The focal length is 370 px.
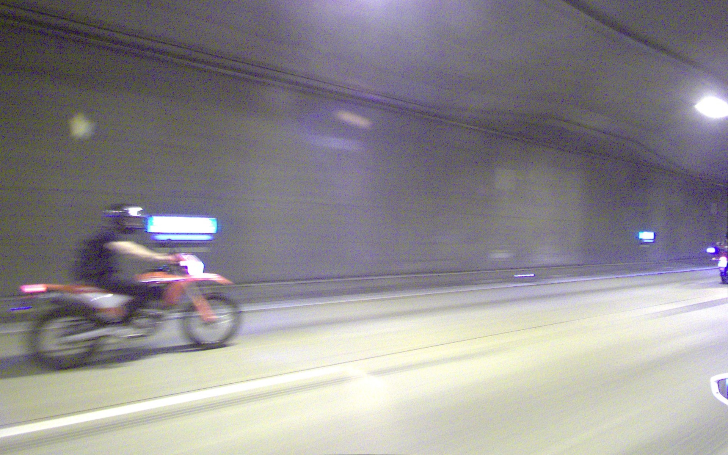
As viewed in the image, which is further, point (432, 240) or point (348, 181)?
point (432, 240)

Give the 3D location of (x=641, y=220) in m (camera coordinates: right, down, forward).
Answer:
(13.82, -0.45, 18.79)

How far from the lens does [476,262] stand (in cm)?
1268

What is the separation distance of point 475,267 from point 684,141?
1293cm

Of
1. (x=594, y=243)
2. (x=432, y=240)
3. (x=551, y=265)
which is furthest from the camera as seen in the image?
(x=594, y=243)

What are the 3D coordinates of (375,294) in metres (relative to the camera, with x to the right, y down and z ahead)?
(0.21, 1.42, 8.62)

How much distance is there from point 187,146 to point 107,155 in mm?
1434

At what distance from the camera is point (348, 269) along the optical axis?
1013 centimetres

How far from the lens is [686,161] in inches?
772

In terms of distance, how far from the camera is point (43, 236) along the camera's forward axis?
6.78 metres

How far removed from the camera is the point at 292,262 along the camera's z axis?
923 centimetres

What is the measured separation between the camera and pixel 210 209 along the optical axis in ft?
27.0

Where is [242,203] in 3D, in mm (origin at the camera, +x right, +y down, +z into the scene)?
(-2843, -591, 8535)

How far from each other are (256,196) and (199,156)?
1.47 metres

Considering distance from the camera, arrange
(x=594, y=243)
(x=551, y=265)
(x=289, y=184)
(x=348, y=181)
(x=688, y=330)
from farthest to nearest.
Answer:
(x=594, y=243)
(x=551, y=265)
(x=348, y=181)
(x=289, y=184)
(x=688, y=330)

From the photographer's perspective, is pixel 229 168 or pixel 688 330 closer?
pixel 688 330

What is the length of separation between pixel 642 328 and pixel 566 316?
110cm

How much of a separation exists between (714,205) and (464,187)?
22.9m

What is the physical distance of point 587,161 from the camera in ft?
52.4

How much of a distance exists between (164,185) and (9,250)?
269 centimetres

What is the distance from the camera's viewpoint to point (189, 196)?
7.97 meters

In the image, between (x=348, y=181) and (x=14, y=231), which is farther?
(x=348, y=181)

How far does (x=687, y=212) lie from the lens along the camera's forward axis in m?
22.0
